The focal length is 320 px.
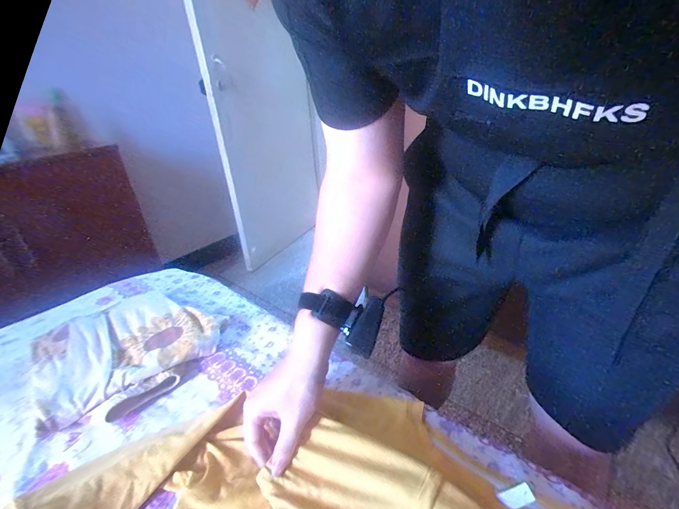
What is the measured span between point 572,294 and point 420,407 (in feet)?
1.129

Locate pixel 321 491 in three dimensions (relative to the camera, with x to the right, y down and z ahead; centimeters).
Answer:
(-2.0, 25.0, 34.3)

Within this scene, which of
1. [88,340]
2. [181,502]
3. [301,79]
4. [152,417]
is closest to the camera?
[181,502]

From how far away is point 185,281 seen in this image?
88.4 cm

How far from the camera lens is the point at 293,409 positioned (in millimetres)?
360

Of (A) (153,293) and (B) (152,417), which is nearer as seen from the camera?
(B) (152,417)

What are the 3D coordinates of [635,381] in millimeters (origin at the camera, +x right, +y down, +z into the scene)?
(455, 195, 497)

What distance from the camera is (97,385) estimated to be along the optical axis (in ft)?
1.629

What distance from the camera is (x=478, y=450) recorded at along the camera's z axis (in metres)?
0.419

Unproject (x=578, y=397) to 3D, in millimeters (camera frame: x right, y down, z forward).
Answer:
(392, 234, 530)

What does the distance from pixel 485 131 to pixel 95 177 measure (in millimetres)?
570

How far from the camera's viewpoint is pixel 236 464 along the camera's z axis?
39.9 centimetres

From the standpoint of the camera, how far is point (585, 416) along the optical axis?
0.516 metres

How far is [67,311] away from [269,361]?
0.601 meters

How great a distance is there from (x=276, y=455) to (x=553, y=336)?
0.500 meters

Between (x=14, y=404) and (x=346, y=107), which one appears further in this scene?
(x=14, y=404)

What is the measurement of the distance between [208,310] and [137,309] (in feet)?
0.484

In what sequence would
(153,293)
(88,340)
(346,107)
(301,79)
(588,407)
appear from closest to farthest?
(346,107), (588,407), (88,340), (153,293), (301,79)

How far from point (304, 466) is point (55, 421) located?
1.191 feet

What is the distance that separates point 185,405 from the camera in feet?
1.600

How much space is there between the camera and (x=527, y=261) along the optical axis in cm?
59.5

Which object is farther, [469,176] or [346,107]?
[469,176]

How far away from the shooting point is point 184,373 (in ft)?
1.765
